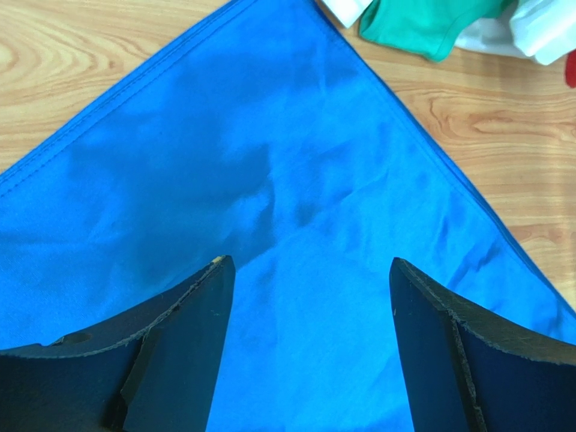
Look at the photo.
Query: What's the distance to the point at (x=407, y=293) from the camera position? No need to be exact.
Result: I'd say 12 centimetres.
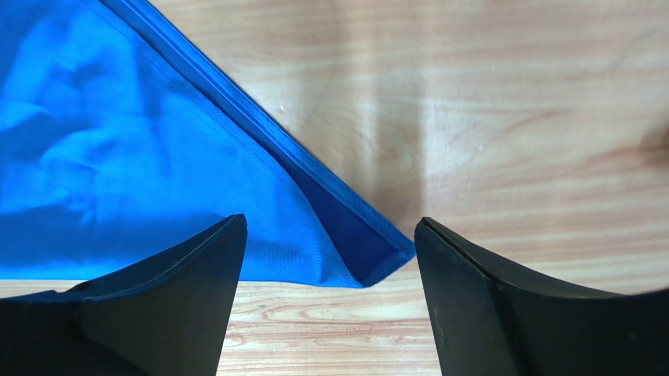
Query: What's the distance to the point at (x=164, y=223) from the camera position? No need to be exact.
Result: I'd say 19 centimetres.
